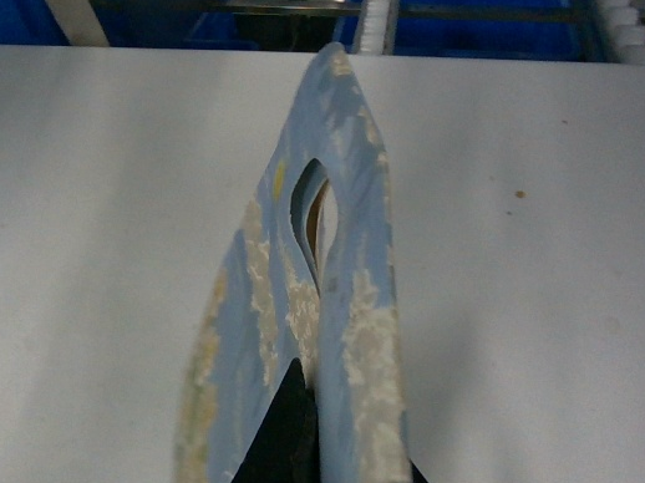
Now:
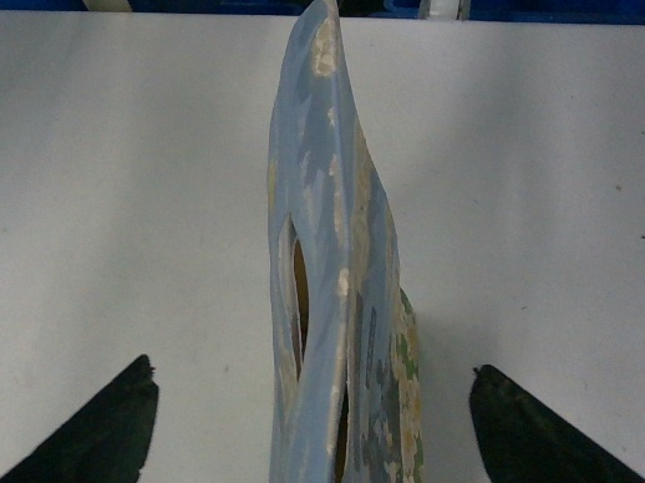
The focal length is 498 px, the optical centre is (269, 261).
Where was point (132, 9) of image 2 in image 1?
[110, 44]
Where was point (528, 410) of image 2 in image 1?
on the gripper
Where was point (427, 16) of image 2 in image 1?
[359, 52]
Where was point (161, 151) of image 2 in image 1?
[138, 160]
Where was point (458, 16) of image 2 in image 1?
[384, 52]
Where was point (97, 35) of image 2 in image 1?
[80, 65]
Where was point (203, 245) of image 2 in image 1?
[175, 234]
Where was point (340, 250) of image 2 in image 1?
moved
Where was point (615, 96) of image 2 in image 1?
[493, 114]
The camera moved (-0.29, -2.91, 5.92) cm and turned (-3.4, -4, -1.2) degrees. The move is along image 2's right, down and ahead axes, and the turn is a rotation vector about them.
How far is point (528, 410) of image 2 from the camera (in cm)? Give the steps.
Same point in image 1: it moves with the camera, so can't triangulate
Depth ~ 8.4 cm
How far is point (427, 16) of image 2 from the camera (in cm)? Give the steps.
Same point in image 1: (359, 52)
Lens distortion: small
With the camera's turn undone = (359, 52) rotated by (3.4, 4, 1.2) degrees = (403, 15)
Disparity in x = 403 - 427 = -24 px
Pixels from centre = 403 - 269 = 134 px
Depth = (focal length * move right - pixels from centre * move ahead) / disparity = (498 * (-0.29) - 134 * 5.92) / (-24) = (-144.42 - 793.28) / (-24) = -937.7 / (-24) = 39.1 cm
